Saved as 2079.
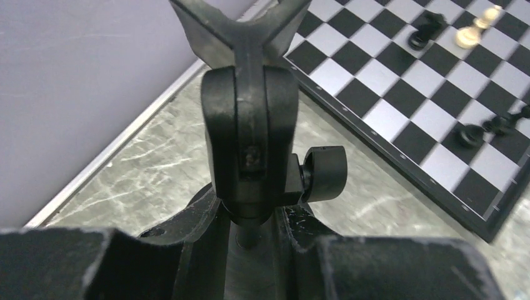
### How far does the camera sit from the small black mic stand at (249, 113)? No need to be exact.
7 centimeters

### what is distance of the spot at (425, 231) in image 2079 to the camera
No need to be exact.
26 centimeters

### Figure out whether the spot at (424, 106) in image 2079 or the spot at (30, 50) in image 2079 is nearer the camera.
the spot at (30, 50) in image 2079

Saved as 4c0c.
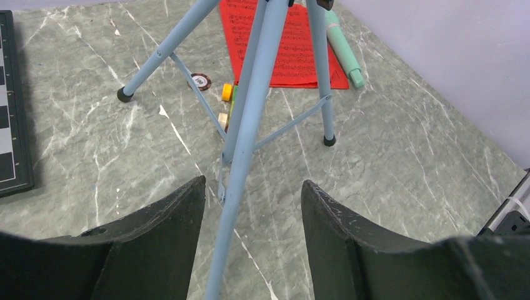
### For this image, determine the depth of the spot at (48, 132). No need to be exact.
35 centimeters

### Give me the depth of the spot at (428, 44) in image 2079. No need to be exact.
31 centimeters

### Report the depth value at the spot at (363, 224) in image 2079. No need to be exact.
26 centimeters

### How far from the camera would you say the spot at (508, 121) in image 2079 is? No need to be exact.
26 centimeters

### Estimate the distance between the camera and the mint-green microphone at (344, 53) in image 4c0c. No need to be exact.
58 centimeters

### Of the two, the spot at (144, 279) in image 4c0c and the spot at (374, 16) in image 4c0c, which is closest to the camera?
the spot at (144, 279) in image 4c0c

